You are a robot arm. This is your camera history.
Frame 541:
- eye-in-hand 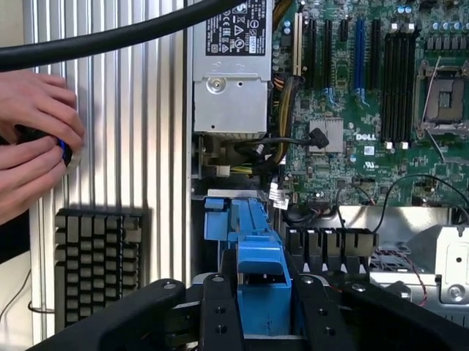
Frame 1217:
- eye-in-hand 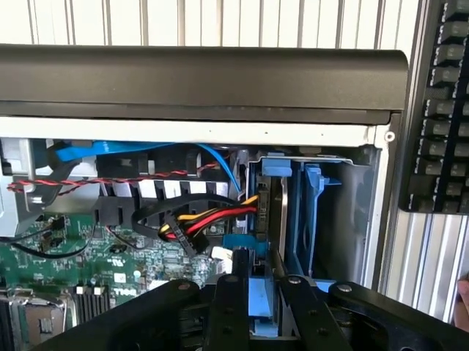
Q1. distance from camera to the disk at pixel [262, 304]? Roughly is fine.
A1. Approximately 18 cm.

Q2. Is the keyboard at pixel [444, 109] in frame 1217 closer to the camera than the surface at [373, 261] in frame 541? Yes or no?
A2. Yes.

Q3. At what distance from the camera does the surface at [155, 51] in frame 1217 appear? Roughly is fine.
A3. Approximately 14 cm.

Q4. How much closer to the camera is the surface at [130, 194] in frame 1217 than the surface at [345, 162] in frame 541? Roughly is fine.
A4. 16 cm.

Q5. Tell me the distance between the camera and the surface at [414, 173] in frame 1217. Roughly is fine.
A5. Approximately 29 cm.

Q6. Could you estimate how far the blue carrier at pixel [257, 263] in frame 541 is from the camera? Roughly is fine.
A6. Approximately 11 cm.

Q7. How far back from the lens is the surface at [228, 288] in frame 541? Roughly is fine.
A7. Approximately 10 cm.

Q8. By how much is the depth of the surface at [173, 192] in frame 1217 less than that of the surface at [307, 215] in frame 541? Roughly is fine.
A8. 16 cm.

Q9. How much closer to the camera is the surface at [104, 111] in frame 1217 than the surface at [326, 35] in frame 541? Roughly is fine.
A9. 22 cm.

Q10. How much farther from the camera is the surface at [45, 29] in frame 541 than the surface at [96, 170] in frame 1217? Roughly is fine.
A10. 18 cm.

